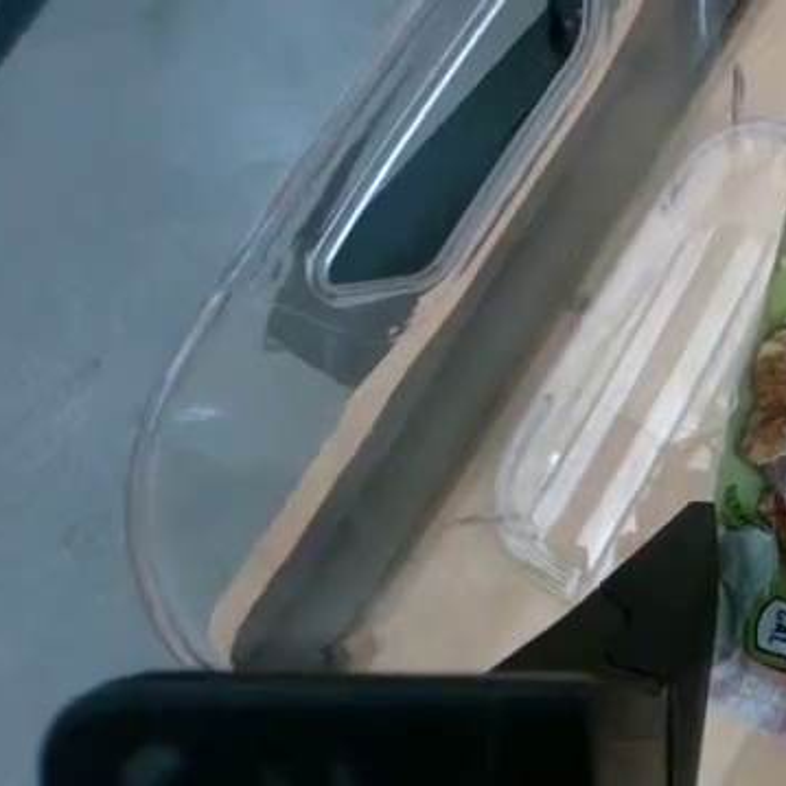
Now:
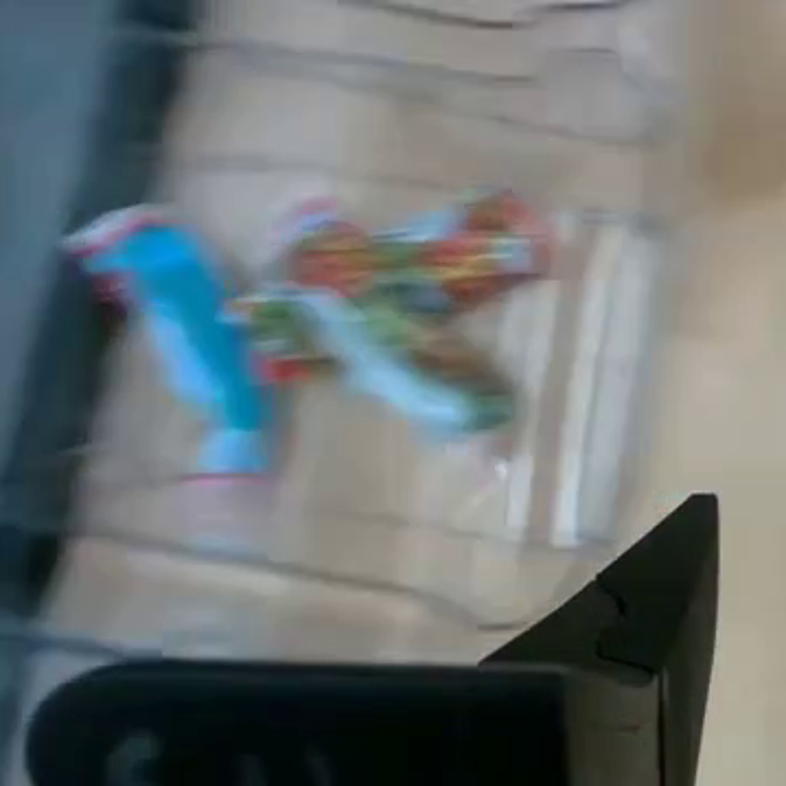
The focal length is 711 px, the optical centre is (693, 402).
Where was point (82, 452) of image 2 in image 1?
[455, 492]
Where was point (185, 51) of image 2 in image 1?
out of view
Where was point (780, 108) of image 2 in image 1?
out of view
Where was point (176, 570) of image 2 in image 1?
hidden
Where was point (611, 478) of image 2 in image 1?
out of view
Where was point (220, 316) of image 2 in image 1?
out of view
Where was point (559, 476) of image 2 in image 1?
out of view
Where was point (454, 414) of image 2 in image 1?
out of view
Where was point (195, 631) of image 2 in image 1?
out of view
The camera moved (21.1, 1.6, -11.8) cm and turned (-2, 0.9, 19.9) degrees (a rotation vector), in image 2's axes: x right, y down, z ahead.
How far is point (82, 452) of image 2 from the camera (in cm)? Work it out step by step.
Match in image 1: (455, 492)
Lens distortion: too large to triangulate
Depth ≈ 30.4 cm
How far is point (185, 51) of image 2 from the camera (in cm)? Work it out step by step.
Match in image 1: out of view, so can't triangulate
Depth ≈ 32.4 cm
